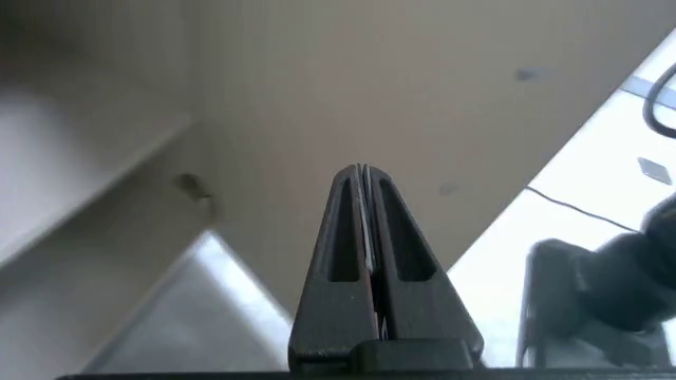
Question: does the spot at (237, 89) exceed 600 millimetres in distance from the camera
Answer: No.

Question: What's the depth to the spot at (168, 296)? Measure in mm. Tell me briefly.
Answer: The spot at (168, 296) is at a depth of 699 millimetres.

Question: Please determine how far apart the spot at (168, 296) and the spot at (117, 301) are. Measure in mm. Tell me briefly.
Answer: distance from the spot at (168, 296) to the spot at (117, 301) is roughly 152 millimetres

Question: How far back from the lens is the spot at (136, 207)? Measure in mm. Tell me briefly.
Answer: The z-distance from the camera to the spot at (136, 207) is 663 millimetres.

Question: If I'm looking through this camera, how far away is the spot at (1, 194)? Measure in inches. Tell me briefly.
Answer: The z-distance from the camera to the spot at (1, 194) is 13.4 inches.

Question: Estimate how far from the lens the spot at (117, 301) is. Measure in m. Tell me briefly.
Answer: The depth of the spot at (117, 301) is 0.552 metres.

